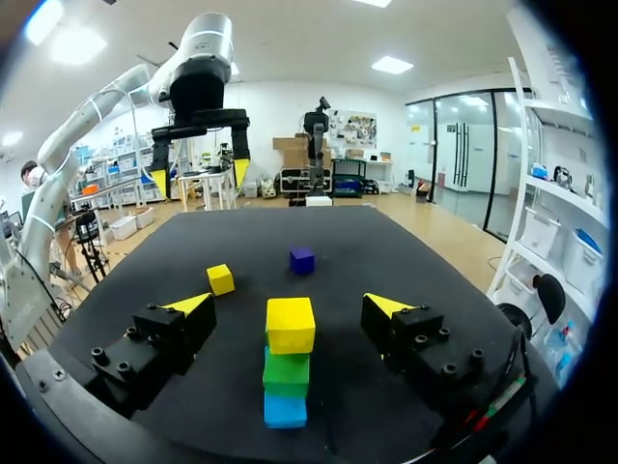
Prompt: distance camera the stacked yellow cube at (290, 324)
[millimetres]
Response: 117 millimetres

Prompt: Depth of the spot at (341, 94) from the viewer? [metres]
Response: 3.788 metres

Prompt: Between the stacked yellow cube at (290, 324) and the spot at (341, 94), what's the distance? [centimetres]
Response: 482.6 centimetres

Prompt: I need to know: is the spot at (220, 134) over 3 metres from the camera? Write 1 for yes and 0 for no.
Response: 1

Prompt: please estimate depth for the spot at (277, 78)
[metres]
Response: 3.569 metres

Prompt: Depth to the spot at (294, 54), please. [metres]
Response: 2.510 metres

